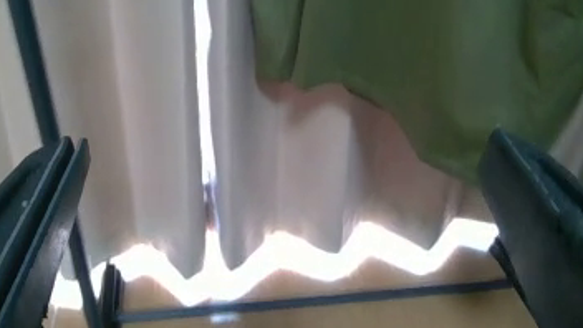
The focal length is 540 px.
From this vantage point, how far off is the spot at (222, 144) (inches)? Answer in JSON.
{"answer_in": 32.3}
I'd like the distance from the camera to the spot at (370, 310). I need it in inches. Answer in JSON.
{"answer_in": 37.1}
Say which is nearer to the lens: the spot at (141, 100) or the spot at (484, 86). Answer in JSON.
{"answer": "spot at (484, 86)"}
Give me the difference in range between the spot at (161, 269) and the spot at (270, 65), the first being farther. I need it in inches. Answer in JSON.
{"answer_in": 8.9}
